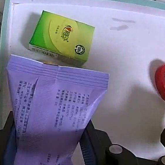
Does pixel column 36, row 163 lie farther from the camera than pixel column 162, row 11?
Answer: Nope.
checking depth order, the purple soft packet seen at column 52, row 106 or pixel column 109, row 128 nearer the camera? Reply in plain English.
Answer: When the purple soft packet seen at column 52, row 106 and pixel column 109, row 128 are compared by distance to the camera, the closer is the purple soft packet seen at column 52, row 106.
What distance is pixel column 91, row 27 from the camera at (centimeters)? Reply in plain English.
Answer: The depth of pixel column 91, row 27 is 19.4 centimetres.
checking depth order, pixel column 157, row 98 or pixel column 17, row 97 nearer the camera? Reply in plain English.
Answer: Looking at pixel column 157, row 98 and pixel column 17, row 97, the camera sits closer to pixel column 17, row 97.
